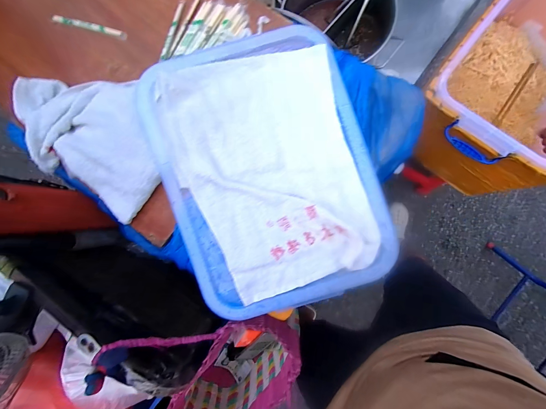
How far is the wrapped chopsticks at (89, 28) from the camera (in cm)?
52.0
